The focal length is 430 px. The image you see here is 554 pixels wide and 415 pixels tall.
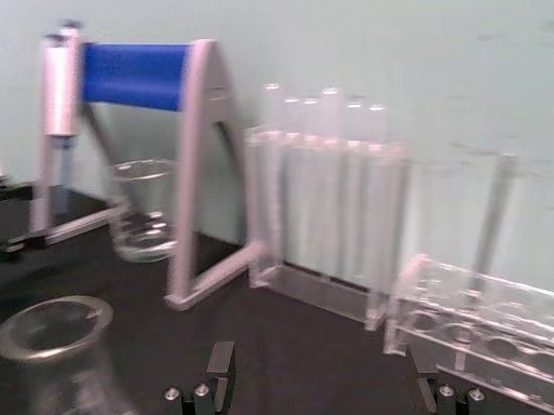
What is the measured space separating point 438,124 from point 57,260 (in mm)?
498

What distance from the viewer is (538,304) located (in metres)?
0.367

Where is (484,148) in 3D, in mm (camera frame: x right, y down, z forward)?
(186, -53, 372)

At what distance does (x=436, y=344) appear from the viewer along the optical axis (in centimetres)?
38.4

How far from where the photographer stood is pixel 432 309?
422 mm

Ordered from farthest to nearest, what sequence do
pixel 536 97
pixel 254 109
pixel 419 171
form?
pixel 254 109
pixel 419 171
pixel 536 97

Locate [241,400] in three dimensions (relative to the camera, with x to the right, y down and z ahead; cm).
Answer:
(-2.9, 15.7, 34.2)

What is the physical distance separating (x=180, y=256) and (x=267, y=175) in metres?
0.126

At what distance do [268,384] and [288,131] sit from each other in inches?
9.47

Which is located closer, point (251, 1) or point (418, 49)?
point (418, 49)

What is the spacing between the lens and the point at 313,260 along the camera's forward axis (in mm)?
532

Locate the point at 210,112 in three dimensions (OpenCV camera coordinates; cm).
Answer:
(-6.7, -9.5, 43.8)

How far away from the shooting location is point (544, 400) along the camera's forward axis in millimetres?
324

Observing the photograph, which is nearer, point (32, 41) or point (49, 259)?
point (49, 259)

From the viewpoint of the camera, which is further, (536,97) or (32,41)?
(32,41)

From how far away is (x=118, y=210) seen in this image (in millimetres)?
542

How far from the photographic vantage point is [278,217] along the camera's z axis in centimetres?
48.9

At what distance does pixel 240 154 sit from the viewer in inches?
19.38

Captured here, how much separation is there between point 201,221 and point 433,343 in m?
0.383

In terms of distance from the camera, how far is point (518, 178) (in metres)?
0.362

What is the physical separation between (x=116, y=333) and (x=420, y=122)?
0.362 meters

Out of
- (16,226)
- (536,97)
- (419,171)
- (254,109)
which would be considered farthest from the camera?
(16,226)

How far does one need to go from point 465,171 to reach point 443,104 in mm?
65
